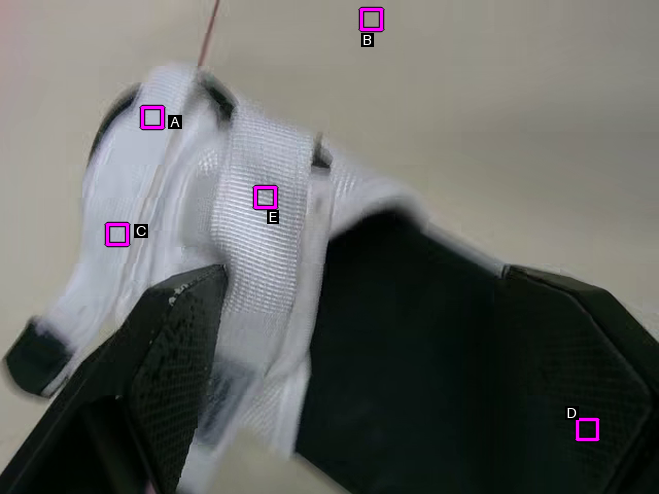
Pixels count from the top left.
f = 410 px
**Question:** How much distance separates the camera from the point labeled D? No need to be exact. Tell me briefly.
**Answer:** I'd estimate 66 mm.

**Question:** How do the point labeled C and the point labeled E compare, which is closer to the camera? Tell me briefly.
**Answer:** Closer: the point labeled E

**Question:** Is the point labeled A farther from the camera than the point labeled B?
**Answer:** No

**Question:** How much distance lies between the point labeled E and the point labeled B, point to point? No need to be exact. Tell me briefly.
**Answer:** That's roughly 125 mm.

